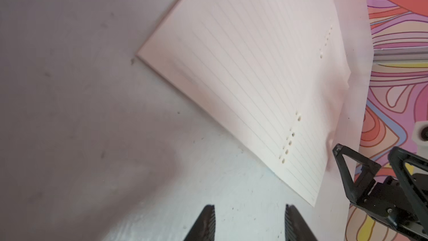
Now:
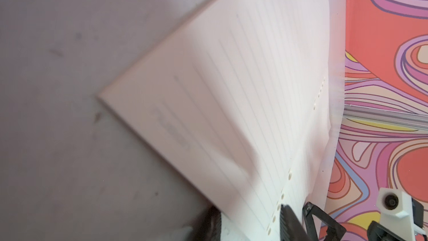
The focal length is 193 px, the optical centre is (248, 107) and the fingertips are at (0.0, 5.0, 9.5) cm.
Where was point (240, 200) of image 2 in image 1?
[243, 125]
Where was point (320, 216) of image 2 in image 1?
[351, 155]
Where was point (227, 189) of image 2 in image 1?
[232, 116]
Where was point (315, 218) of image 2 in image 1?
[346, 157]
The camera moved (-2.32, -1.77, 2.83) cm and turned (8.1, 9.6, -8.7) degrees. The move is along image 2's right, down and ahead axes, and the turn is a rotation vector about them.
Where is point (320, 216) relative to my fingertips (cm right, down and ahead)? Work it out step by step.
Match in image 1: (351, 155)
Lens distortion: small, but non-square pixels can throw off triangulation
Estimated depth: about 26.8 cm
Right of the camera: about 10.0 cm
Down from the camera: about 14.2 cm
From the fingertips = (right, down, depth) - fingertips = (10.0, 14.2, 26.8) - (0.0, 5.0, 9.5) = (10.0, 9.2, 17.3) cm
Would the fingertips close on that exact spot? no
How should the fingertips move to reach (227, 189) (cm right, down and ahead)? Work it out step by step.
Match in image 1: (232, 116)
Lens distortion: small, but non-square pixels can throw off triangulation
Estimated depth: about 9.7 cm
Right of the camera: about -1.0 cm
Down from the camera: about 3.9 cm
From the fingertips = (right, down, depth) - fingertips = (-1.0, 3.9, 9.7) - (0.0, 5.0, 9.5) = (-1.0, -1.1, 0.2) cm
Would the fingertips close on that exact spot? maybe
